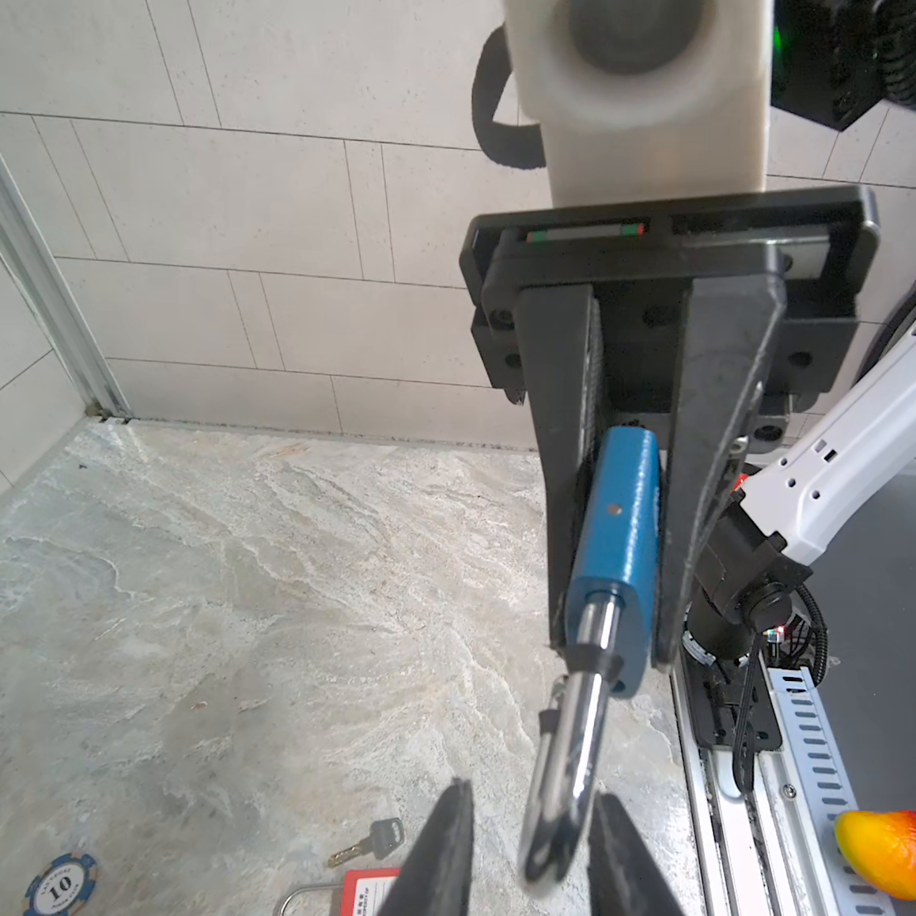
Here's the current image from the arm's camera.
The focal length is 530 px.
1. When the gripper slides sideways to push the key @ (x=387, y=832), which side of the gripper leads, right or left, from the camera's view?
Left
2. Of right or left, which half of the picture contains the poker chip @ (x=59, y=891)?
Left
